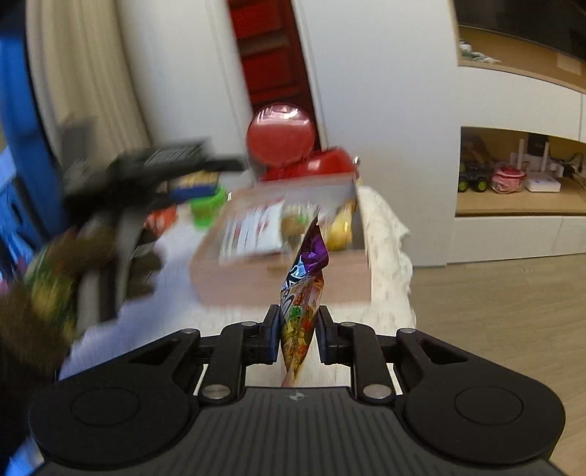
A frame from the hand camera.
Question: Find the depth of the spot at pixel [370, 111].
Answer: Roughly 0.743 m from the viewpoint.

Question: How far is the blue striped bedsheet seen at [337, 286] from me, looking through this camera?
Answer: This image doesn't seem to have a blue striped bedsheet in it.

Question: What depth would a depth sensor at the camera report for the cardboard box seen at [241, 283]?
Answer: Close to 0.294 m.

Question: Find the white-clothed table. Give the pixel, then the depth in metres.
Answer: [384, 234], 0.374 m

